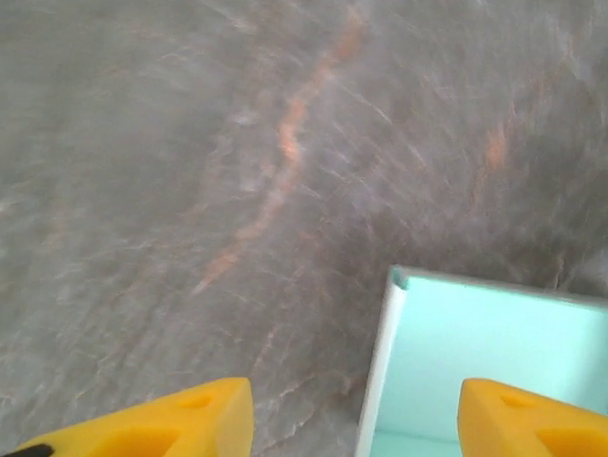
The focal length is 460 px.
Would you say the box located at (506,346) is less than 30cm from the gripper's fingertips?
Answer: yes
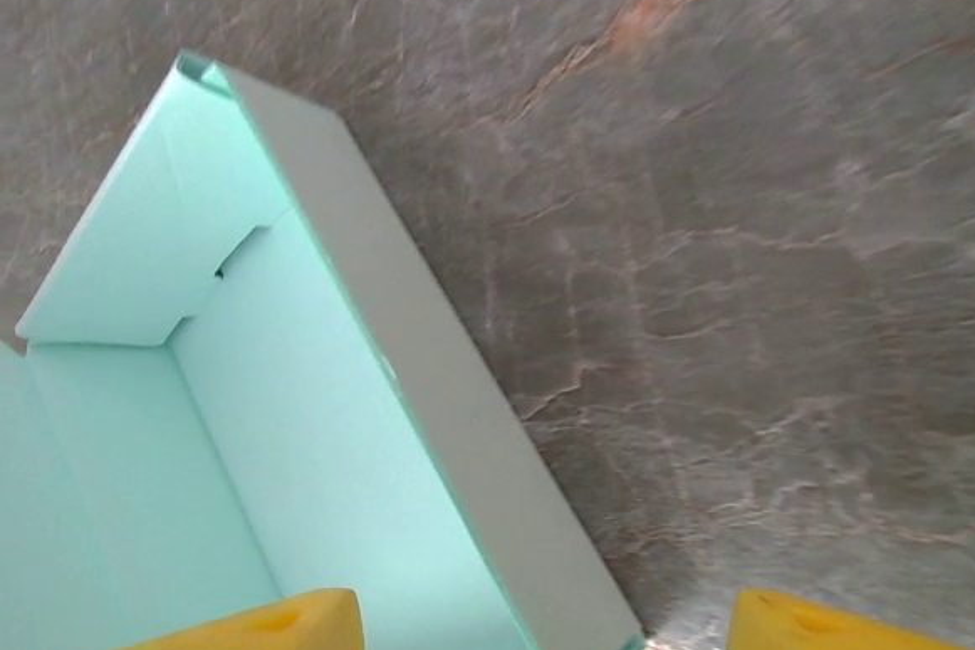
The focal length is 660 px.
Would you say the box located at (254,481) is less than 20cm from the gripper's fingertips?
Answer: yes
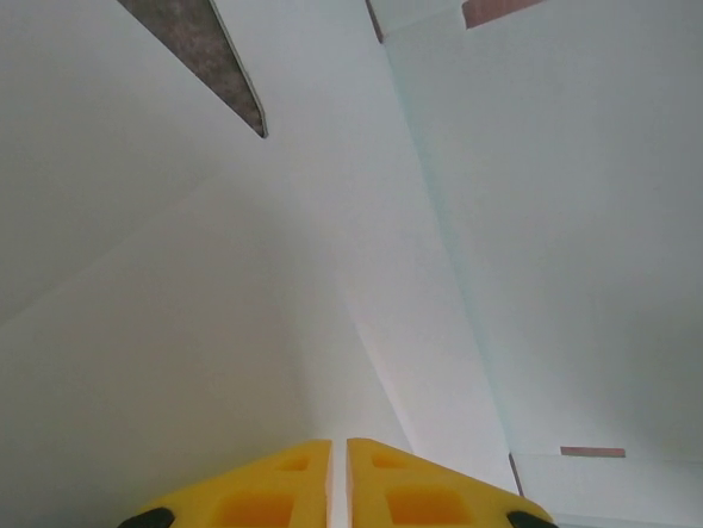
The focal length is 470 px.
Would you say the card located at (210,56) is less than 13cm from the gripper's fingertips?
Answer: yes
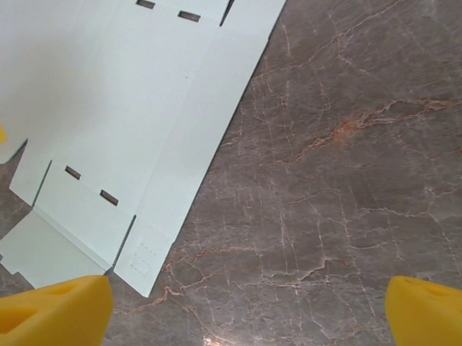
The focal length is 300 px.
Would you say the sheet located at (130,126) is less than 32cm from the gripper's fingertips?
Answer: yes
